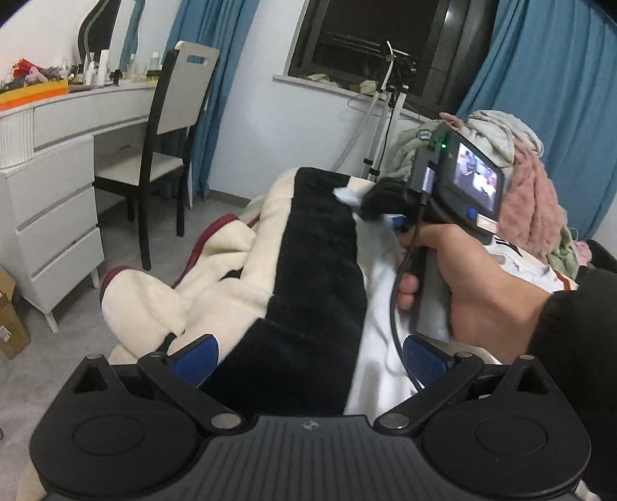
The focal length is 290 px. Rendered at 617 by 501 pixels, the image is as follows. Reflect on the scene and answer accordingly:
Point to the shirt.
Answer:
(380, 292)

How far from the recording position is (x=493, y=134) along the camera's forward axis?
3.231 ft

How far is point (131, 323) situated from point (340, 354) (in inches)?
7.53

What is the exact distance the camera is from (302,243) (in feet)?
1.00

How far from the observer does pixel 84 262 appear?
34.22 inches

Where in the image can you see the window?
(402, 22)

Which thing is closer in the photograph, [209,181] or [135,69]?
[135,69]

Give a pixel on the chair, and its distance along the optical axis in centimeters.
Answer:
[169,147], 151.2 centimeters

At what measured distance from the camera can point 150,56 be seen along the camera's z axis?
44.00 inches

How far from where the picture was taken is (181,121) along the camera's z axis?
3.240 ft

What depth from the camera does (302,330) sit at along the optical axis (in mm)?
219

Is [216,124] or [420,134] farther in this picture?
[216,124]

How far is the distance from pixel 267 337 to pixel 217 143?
1.78 metres

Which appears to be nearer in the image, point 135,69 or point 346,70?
point 135,69

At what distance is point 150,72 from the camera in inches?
41.43

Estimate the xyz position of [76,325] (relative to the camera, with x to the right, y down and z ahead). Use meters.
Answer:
(-0.953, 0.222, 0.861)

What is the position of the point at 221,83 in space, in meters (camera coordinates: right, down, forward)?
(-0.530, -1.103, 1.372)

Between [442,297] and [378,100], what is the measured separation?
1.52 metres

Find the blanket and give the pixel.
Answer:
(316, 277)

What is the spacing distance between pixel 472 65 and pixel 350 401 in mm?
1974

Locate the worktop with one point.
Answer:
(77, 111)

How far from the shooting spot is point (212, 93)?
1392 millimetres
